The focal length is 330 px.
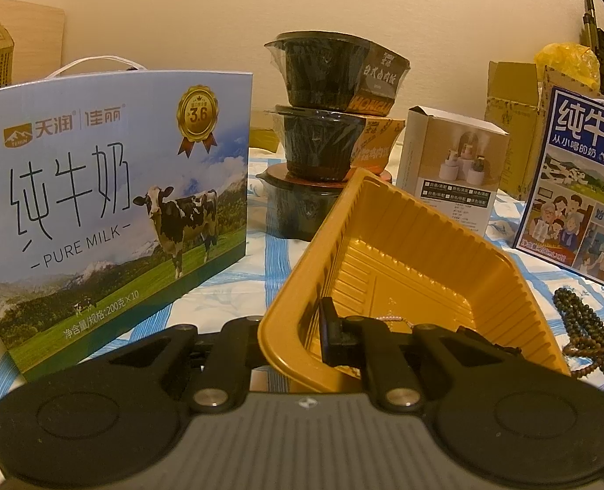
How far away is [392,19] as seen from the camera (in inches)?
37.83

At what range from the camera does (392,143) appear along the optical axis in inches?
16.93

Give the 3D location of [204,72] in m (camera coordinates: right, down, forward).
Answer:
(-0.079, -0.138, 0.229)

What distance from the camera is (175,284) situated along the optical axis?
0.924ft

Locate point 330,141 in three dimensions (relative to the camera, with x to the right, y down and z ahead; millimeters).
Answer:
(33, -117, 359)

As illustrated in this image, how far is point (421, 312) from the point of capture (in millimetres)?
277

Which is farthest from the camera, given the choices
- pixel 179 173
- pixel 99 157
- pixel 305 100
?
pixel 305 100

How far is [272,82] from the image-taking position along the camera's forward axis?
1.060 metres

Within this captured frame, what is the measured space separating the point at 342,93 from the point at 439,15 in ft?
3.463

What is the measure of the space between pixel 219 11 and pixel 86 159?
1066 mm

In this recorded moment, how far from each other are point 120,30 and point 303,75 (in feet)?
3.456

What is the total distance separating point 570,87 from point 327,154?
2.741 ft

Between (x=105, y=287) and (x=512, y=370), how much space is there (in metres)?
0.247

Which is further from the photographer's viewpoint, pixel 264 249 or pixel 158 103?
pixel 264 249

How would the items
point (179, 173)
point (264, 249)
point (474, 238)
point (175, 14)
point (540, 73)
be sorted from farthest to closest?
point (175, 14) > point (540, 73) > point (264, 249) > point (474, 238) > point (179, 173)

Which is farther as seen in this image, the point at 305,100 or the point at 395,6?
the point at 395,6

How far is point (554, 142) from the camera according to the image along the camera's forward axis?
37.4cm

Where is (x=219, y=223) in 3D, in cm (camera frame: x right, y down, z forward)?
(-8.0, -2.0, 31.0)

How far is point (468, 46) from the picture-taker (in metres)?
1.007

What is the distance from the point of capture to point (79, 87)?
5.71 inches

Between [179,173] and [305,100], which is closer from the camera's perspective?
[179,173]

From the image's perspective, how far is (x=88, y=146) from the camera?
16.7 cm

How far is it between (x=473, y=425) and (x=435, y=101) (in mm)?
1328
